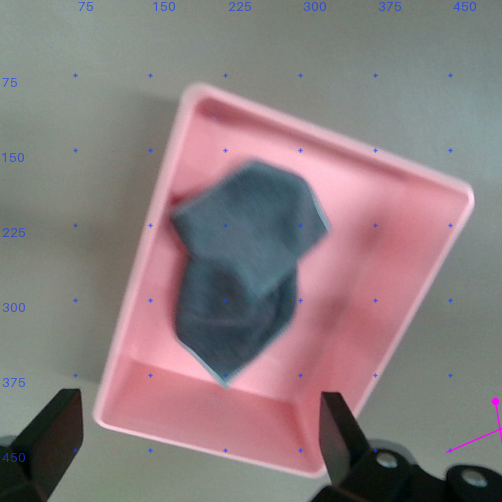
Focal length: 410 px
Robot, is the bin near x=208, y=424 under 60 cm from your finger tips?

yes

